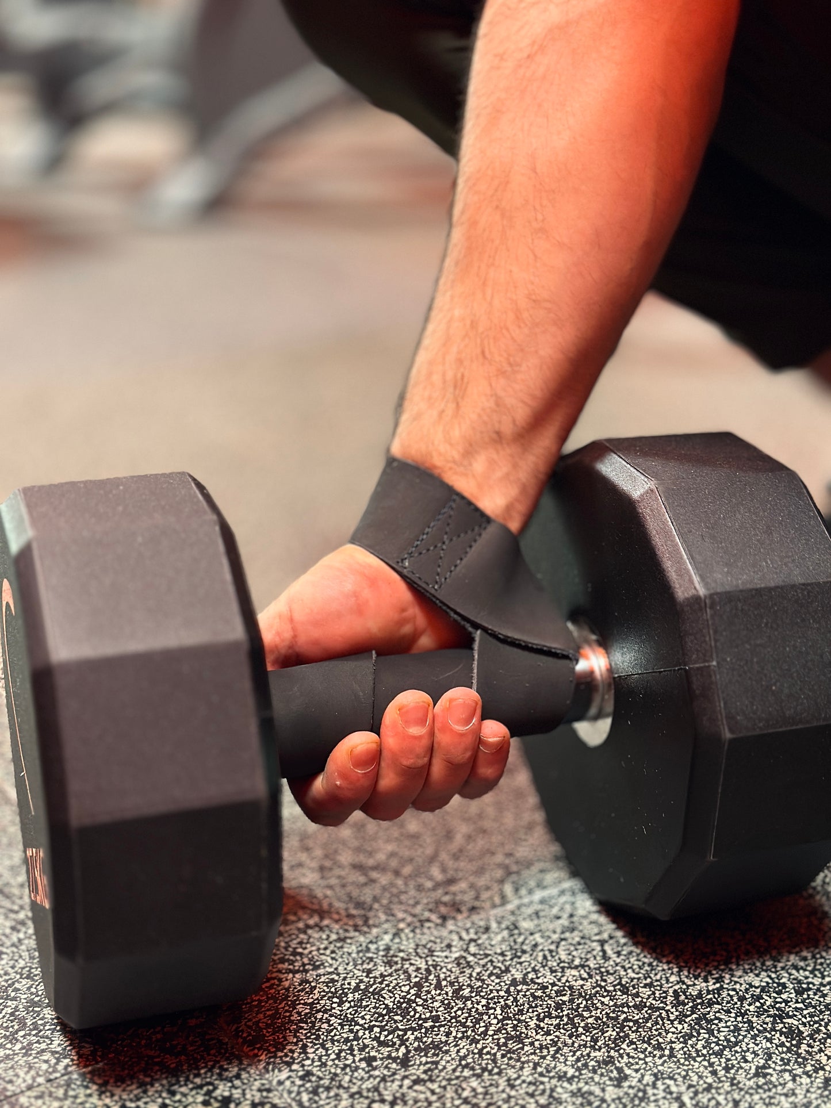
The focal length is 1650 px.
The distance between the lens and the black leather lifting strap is 24 inches.
